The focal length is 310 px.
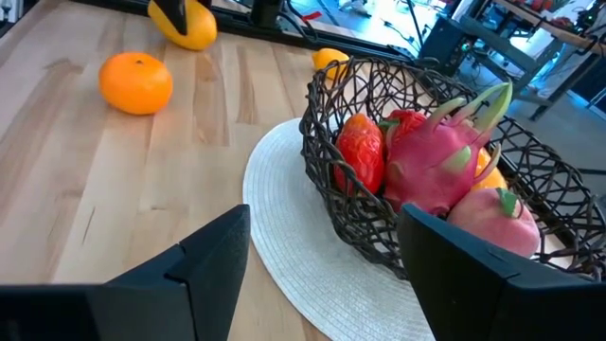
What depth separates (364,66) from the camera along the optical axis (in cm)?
65.1

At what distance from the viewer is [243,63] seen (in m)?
0.512

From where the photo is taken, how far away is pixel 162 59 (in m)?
0.449

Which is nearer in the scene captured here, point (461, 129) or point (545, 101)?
point (461, 129)

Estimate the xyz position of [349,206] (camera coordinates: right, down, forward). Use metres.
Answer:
(0.040, 0.030, 0.265)

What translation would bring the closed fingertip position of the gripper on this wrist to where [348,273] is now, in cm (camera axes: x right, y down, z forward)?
(3.2, 7.3, 17.2)

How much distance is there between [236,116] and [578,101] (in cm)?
533.9

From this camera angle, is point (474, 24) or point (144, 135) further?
point (474, 24)

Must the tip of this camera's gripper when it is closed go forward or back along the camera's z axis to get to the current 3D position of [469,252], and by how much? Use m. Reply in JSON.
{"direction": "back", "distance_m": 0.036}

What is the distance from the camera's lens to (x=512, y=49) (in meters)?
3.271

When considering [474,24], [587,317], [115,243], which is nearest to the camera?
[587,317]

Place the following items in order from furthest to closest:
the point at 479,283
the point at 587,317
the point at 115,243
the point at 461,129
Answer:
the point at 461,129 > the point at 115,243 > the point at 479,283 > the point at 587,317

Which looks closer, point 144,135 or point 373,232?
point 373,232

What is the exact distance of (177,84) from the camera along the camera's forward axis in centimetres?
41.8

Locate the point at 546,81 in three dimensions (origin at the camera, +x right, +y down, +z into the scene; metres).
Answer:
(2.628, -0.969, 3.299)

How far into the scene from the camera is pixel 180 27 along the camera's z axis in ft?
1.405

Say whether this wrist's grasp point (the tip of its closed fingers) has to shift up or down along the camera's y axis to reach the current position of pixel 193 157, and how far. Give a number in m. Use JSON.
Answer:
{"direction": "up", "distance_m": 0.034}

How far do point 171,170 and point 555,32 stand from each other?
374.5 centimetres

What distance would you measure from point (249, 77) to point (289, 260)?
0.318 meters

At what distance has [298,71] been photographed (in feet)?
1.802

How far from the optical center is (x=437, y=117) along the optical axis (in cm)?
31.2

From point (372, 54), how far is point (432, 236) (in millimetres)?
674

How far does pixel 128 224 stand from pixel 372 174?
0.227 meters

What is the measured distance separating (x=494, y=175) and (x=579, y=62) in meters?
4.002

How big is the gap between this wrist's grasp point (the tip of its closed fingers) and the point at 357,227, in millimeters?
166

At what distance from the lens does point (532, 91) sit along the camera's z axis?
3.379 m

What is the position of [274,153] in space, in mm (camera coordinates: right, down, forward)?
(-34, -22, 371)
